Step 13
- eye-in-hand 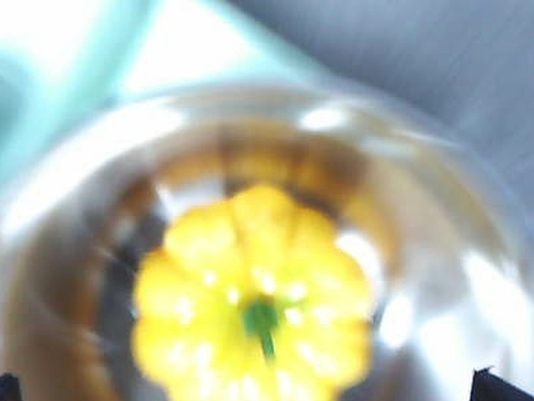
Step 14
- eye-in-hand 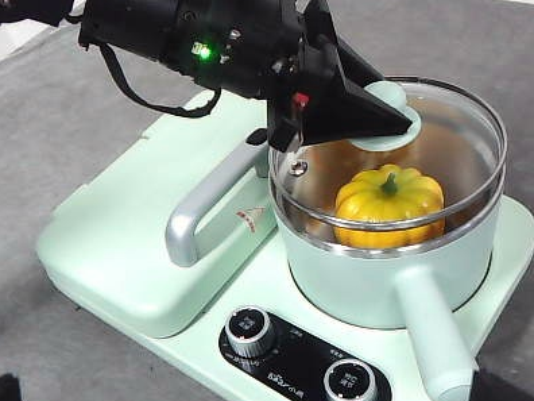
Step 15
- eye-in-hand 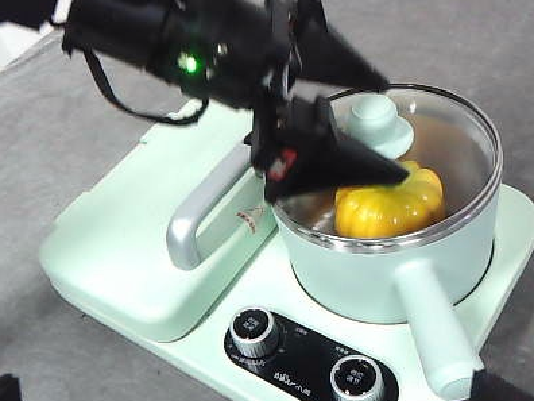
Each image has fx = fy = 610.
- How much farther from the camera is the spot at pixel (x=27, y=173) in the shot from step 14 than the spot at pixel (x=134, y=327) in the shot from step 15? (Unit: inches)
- 10.9 in
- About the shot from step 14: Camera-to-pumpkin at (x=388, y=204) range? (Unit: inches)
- Roughly 17.5 in
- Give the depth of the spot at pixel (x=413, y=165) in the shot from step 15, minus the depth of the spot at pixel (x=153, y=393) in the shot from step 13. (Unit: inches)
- 9.7 in
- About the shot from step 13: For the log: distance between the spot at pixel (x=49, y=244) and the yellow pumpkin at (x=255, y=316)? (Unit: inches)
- Roughly 2.6 in
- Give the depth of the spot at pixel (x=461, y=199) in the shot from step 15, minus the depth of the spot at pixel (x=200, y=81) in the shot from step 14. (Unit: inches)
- 2.7 in
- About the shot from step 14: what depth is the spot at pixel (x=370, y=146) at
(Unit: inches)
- Roughly 15.9 in
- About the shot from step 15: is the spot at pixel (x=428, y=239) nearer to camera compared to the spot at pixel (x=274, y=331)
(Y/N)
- Y
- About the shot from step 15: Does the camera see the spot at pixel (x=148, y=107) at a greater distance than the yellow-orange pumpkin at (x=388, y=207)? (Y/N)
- Y
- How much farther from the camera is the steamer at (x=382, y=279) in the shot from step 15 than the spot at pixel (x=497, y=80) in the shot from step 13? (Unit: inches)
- 3.9 in
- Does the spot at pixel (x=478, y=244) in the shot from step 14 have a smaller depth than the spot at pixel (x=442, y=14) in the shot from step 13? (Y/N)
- N
